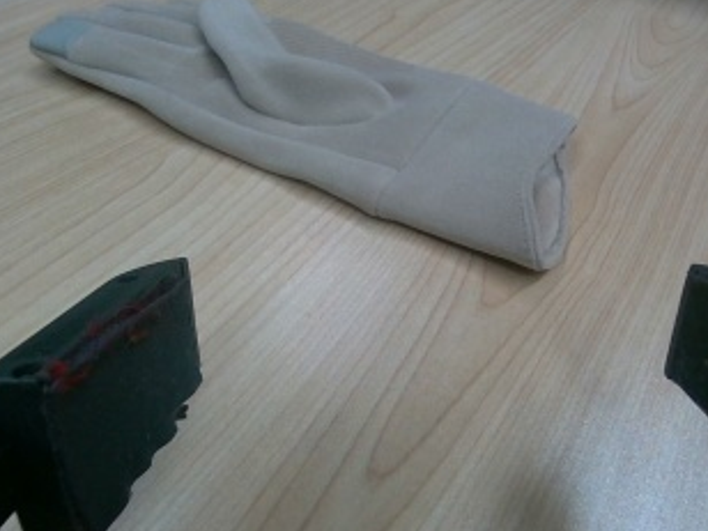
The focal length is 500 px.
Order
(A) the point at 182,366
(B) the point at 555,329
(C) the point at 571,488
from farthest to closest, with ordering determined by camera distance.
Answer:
(B) the point at 555,329 > (C) the point at 571,488 > (A) the point at 182,366

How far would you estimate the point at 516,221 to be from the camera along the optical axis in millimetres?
153

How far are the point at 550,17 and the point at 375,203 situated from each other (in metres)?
0.18

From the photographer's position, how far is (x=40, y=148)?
0.20 meters

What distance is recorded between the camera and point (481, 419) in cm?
12.3

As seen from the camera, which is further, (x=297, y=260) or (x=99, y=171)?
(x=99, y=171)

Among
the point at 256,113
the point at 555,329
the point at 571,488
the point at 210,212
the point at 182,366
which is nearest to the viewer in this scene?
the point at 182,366

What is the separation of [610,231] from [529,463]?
8.8cm

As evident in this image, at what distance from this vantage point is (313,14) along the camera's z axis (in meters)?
0.27

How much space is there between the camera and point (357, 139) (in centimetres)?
19.4

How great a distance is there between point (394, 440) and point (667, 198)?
5.27 inches

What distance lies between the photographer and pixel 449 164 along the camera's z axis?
17.5cm

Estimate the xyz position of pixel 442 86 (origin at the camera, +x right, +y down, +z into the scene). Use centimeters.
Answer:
(3.7, -7.5, 20.6)

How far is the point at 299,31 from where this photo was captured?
0.788 feet

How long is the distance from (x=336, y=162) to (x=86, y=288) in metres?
0.09

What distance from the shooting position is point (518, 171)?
165 mm

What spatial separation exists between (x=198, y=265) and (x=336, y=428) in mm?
69

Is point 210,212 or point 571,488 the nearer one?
point 571,488

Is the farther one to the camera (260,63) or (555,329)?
(260,63)

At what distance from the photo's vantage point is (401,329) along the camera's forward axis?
0.462 ft

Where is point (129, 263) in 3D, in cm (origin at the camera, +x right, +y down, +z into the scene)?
(-6.9, -0.1, 16.0)

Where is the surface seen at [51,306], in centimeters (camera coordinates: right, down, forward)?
(-8.7, 1.2, 15.0)
